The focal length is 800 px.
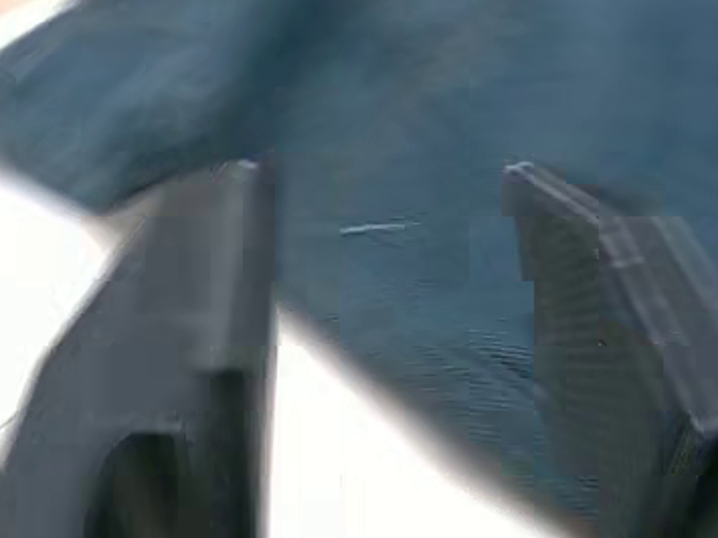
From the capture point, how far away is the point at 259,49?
21.5 cm

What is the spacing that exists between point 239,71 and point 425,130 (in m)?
0.053

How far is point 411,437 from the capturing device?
0.173 meters

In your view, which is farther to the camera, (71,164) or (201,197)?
(71,164)

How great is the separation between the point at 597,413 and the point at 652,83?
0.449 feet

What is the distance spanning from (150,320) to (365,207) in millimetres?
138

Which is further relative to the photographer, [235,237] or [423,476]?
[423,476]

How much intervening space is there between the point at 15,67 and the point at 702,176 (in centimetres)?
23.0

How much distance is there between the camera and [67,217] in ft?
0.824

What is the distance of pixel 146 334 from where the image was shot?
64 mm

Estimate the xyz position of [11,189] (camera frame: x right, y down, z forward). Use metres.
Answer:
(-0.121, -0.028, 0.271)

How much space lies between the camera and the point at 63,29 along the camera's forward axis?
0.913 ft

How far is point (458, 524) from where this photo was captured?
161mm

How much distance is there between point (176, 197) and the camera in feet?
0.259

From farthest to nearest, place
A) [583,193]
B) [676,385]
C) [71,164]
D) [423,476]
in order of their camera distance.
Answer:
[71,164]
[423,476]
[583,193]
[676,385]

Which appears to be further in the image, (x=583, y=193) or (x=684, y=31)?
(x=684, y=31)

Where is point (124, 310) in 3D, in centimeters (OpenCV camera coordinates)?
(-2.0, 0.3, 6.6)

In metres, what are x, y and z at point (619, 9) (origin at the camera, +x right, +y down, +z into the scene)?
(0.068, -0.068, 0.205)

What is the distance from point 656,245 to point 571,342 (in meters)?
0.015

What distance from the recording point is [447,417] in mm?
170

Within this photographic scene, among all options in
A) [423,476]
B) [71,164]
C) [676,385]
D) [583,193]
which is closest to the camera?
[676,385]

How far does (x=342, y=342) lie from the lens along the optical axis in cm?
18.7

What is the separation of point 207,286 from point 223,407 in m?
0.011
